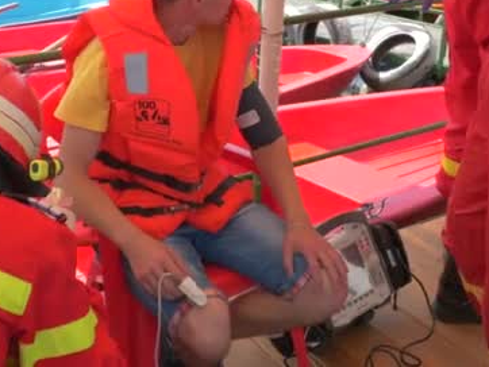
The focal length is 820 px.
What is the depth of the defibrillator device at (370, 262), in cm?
230.9
